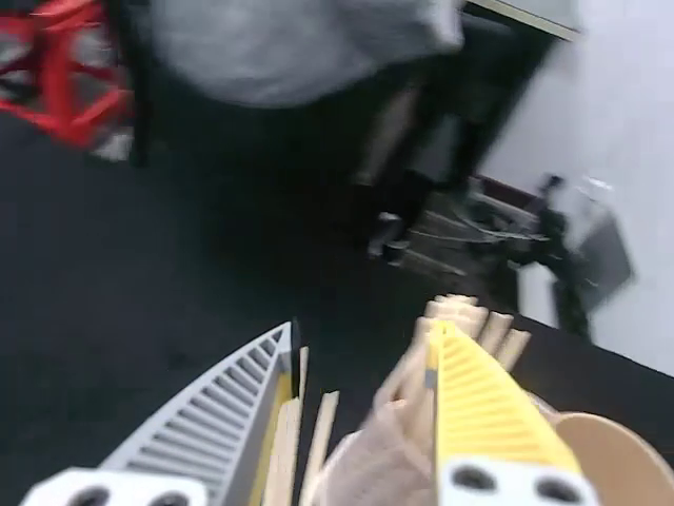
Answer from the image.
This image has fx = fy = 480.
distance from camera to point (155, 386) (cm)	38.0
point (544, 110) z distance from camera (cm)	148.6
more distant of point (381, 185) / point (580, 78)	point (580, 78)
point (598, 377) distance from lens (cm)	50.3
viewer distance to point (639, 214) (cm)	121.4
